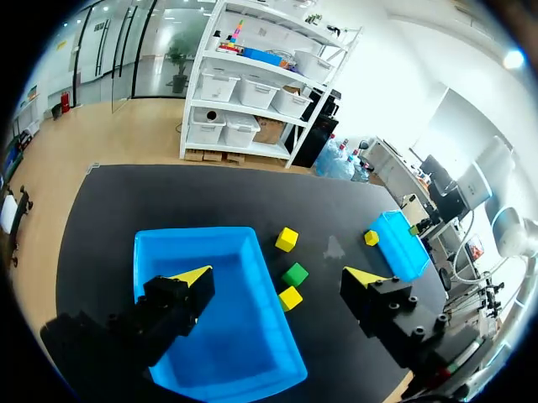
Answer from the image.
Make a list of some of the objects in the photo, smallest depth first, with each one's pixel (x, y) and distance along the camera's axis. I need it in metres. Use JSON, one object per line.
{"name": "yellow cube", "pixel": [289, 298], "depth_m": 0.245}
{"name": "green cube", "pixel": [297, 274], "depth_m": 0.279}
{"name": "yellow cube", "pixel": [287, 240], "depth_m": 0.318}
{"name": "large blue plastic tray", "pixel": [407, 257], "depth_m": 0.371}
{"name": "yellow cube", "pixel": [371, 238], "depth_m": 0.434}
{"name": "white plastic storage bin", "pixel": [218, 85], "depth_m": 1.027}
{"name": "white plastic storage bin", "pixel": [310, 65], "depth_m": 1.091}
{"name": "white metal shelf", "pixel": [295, 76], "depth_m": 1.139}
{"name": "white plastic storage bin", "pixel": [255, 91], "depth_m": 1.165}
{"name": "white metal shelf", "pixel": [234, 105], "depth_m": 1.176}
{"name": "white plastic storage bin", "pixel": [201, 130], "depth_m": 1.266}
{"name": "white plastic storage bin", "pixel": [286, 102], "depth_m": 1.318}
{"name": "white plastic storage bin", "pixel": [240, 129], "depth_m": 1.365}
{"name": "white metal shelf", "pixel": [278, 150], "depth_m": 1.761}
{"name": "plastic water bottle", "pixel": [340, 170], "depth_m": 1.767}
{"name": "black office chair", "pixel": [363, 145], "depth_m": 2.339}

